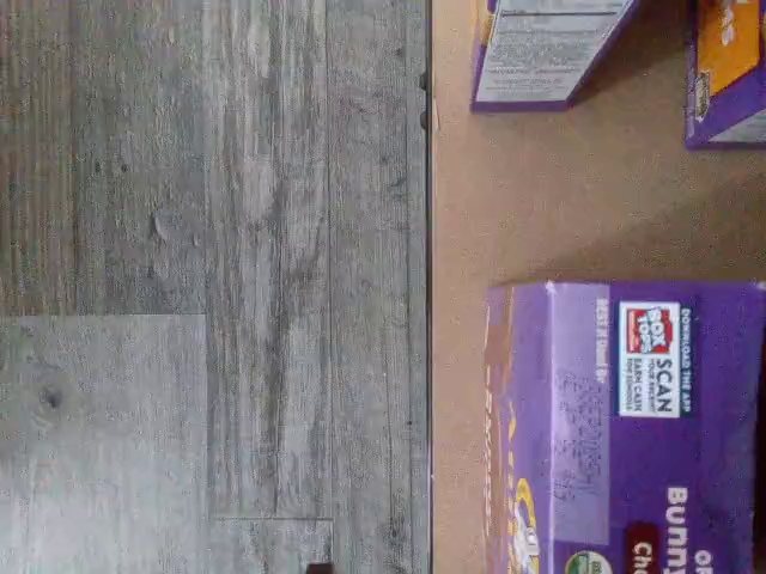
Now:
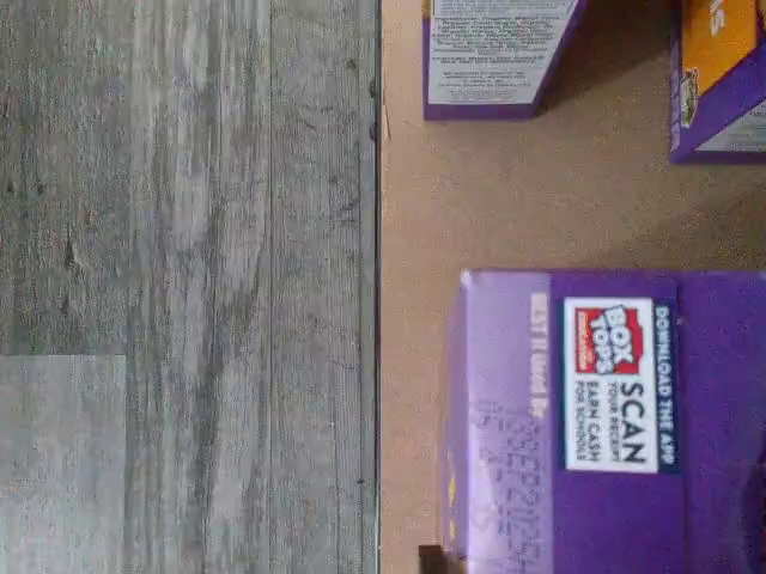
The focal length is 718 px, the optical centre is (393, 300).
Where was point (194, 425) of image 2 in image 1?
[266, 374]
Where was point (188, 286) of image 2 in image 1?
[257, 254]
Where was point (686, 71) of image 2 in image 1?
[700, 72]
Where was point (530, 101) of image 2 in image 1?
[564, 98]
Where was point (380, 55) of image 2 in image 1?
[430, 53]
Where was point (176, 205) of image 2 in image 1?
[245, 182]
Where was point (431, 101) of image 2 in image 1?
[479, 99]
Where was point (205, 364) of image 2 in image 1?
[273, 322]
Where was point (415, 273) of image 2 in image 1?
[462, 246]
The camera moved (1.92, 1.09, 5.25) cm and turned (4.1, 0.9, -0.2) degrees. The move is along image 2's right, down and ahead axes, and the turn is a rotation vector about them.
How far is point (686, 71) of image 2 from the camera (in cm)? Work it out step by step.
In image 1: (700, 72)
Lens distortion: small
Corrected for the turn = (700, 72) rotated by (-4.1, -0.9, 0.2) degrees = (682, 130)
Disparity in y = 130 - 71 = 59 px
Pixels from centre = 130 - 300 = -170 px
Depth = (focal length · move down - pixels from centre · move ahead) / disparity = (718 · 1.09 - (-170) · 5.25) / 59 = (782.62 - (-892.5)) / 59 = 1675.12 / 59 = 28.4 cm
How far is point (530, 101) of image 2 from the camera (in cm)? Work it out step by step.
In image 1: (564, 98)
Lens distortion: small
Corrected for the turn = (564, 98) rotated by (-4.1, -0.9, 0.2) degrees = (550, 154)
Disparity in y = 154 - 101 = 53 px
Pixels from centre = 154 - 300 = -146 px
Depth = (focal length · move down - pixels from centre · move ahead) / disparity = (718 · 1.09 - (-146) · 5.25) / 53 = (782.62 - (-766.5)) / 53 = 1549.12 / 53 = 29.2 cm
